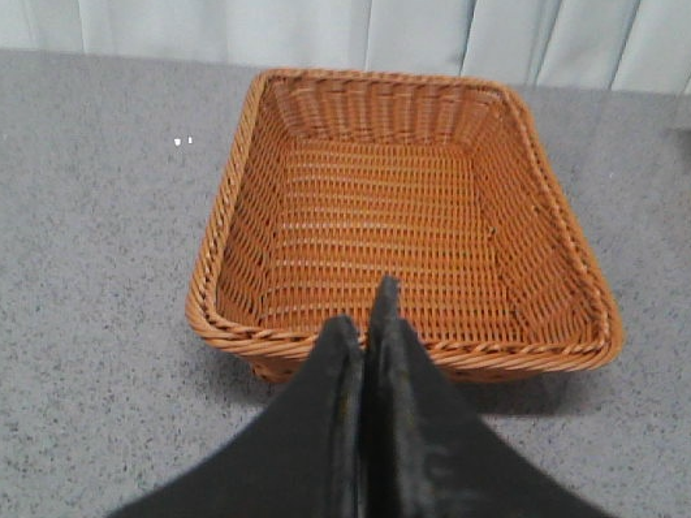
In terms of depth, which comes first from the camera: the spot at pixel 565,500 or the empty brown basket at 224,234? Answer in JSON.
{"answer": "spot at pixel 565,500"}

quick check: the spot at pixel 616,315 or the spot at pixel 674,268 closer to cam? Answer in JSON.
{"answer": "spot at pixel 616,315"}

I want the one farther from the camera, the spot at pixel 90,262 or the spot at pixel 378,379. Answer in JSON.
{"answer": "spot at pixel 90,262"}

